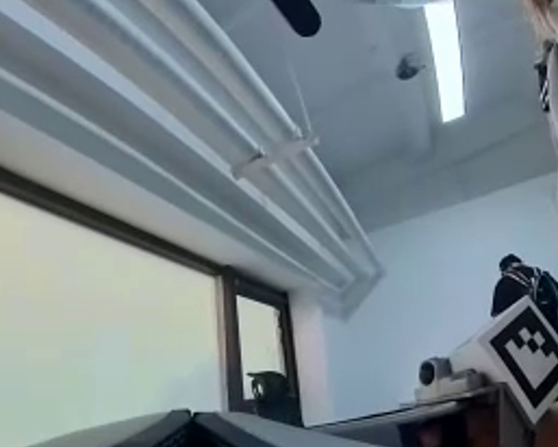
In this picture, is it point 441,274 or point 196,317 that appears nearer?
point 196,317

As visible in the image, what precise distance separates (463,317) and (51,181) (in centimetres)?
341.6

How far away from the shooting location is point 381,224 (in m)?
3.719

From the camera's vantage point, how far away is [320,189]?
1859mm

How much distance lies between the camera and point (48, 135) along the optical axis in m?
0.865

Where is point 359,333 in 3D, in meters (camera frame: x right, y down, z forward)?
(0.858, 1.115, 3.338)

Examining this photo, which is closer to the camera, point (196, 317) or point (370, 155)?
point (196, 317)

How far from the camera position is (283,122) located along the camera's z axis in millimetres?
1340

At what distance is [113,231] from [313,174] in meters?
1.034

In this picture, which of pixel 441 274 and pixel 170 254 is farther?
pixel 441 274

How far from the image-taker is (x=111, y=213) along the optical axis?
53.23 inches

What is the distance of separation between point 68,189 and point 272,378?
1336 mm

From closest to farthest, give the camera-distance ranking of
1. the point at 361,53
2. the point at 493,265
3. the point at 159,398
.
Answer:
1. the point at 159,398
2. the point at 361,53
3. the point at 493,265

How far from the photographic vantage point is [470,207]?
335.4 cm

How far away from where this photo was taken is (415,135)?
11.892 ft

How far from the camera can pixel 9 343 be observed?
81.0 cm

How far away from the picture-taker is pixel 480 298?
297.6 centimetres

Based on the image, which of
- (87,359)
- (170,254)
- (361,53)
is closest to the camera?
(87,359)

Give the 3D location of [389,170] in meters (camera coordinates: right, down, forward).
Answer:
(1.304, -0.624, 3.905)

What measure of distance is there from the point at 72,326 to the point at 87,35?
41.10 inches

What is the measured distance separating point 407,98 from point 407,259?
158.8 centimetres

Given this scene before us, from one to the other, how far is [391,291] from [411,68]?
2.102 m

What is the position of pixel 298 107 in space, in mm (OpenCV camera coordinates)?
(201, -1066, 3007)
